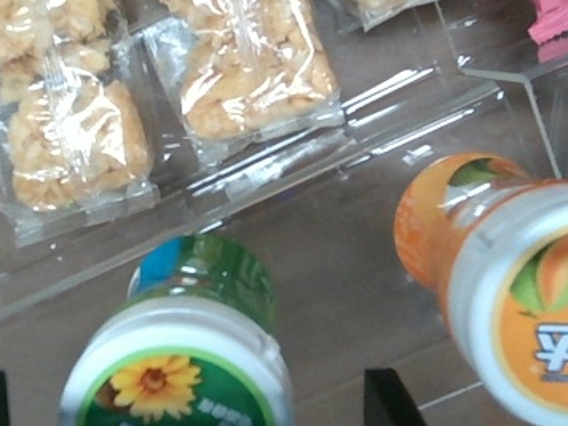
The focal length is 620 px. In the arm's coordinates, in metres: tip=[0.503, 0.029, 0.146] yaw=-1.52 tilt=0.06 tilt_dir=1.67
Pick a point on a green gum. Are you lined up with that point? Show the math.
Green gum: pixel (177, 412)
Going straight down, the gripper lands at: (191, 376)
Error right in the picture ≈ -0.001 m
Error up in the picture ≈ -0.001 m
Picture right, in the arm's axes = (cos(yaw), sin(yaw)) = (cos(-1.52), sin(-1.52)) = (0.051, -0.999)
Picture up, in the arm's axes = (-sin(yaw), cos(yaw)) = (0.999, 0.051)
Move = error right × picture right + error up × picture up = -0.001 × (0.051, -0.999) + (-0.001) × (0.999, 0.051) = (-0.001, 0.001) m
Target = tip + move = (0.503, 0.029) + (-0.001, 0.001) = (0.502, 0.030) m
Distance to move = √((-0.001)² + 0.001²) = 0.001 m
Lined up (within 0.02 m)? 0.001 < 0.02, so yes
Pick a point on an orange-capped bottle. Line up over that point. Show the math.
Orange-capped bottle: pixel (559, 284)
Going straight down, the gripper lands at: (191, 376)
Error right in the picture ≈ 0.082 m
Error up in the picture ≈ 0.029 m
Picture right, in the arm's axes = (cos(yaw), sin(yaw)) = (cos(-1.52), sin(-1.52)) = (0.051, -0.999)
Picture up, in the arm's axes = (-sin(yaw), cos(yaw)) = (0.999, 0.051)
Move = error right × picture right + error up × picture up = 0.082 × (0.051, -0.999) + 0.029 × (0.999, 0.051) = (0.033, -0.080) m
Target = tip + move = (0.503, 0.029) + (0.033, -0.080) = (0.536, -0.051) m
Distance to move = √(0.033² + (-0.080)²) = 0.087 m
Lined up before the move (within 0.02 m)? 0.087 ≥ 0.02, so no
